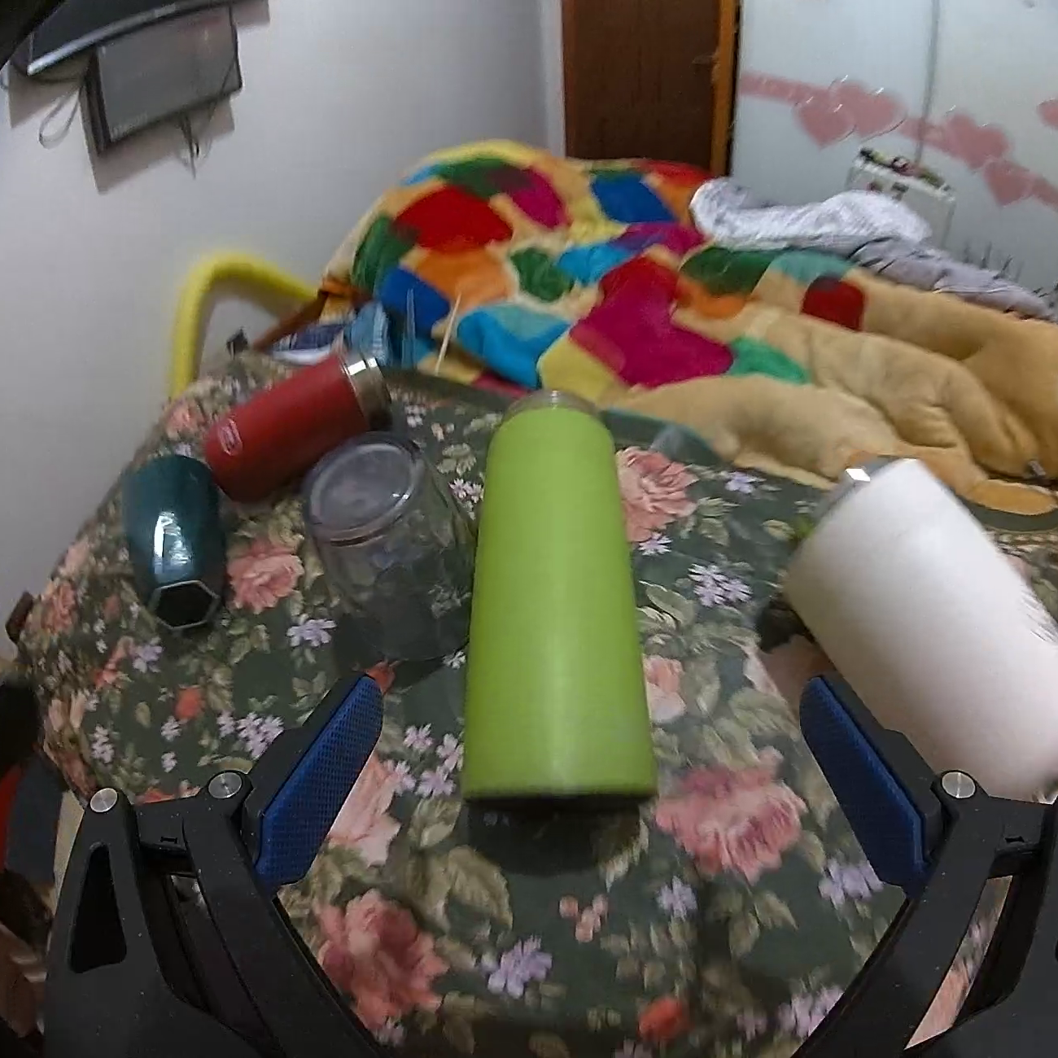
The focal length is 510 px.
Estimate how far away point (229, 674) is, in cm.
21.4
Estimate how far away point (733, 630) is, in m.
0.219
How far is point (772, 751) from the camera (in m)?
0.186
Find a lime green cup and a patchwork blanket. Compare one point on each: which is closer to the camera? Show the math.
Lime green cup: pixel (556, 714), depth ≈ 14.2 cm
Patchwork blanket: pixel (565, 273), depth ≈ 64.6 cm
Compare the depths: 14.2 < 64.6
Closer: lime green cup
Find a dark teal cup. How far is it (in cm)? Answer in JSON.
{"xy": [172, 497], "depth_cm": 21.5}
